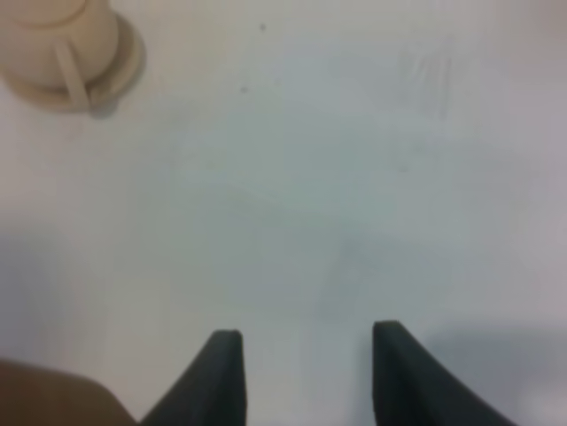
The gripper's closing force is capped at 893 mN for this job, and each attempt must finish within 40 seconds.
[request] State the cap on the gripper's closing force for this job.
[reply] The gripper's closing force is capped at 893 mN.
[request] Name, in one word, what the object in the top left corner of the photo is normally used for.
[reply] Drinking
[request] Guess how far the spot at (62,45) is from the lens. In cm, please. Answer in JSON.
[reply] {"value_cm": 37.1}
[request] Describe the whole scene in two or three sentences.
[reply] A blurry view looks down on a pale, mostly empty surface with a few faint marks. A beige cup on a matching saucer sits at the top left, and a brown object is partly visible at the bottom left. Two dark gripper fingers reach in from the bottom edge.
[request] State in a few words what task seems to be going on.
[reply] Possibly reaching for tabletop items
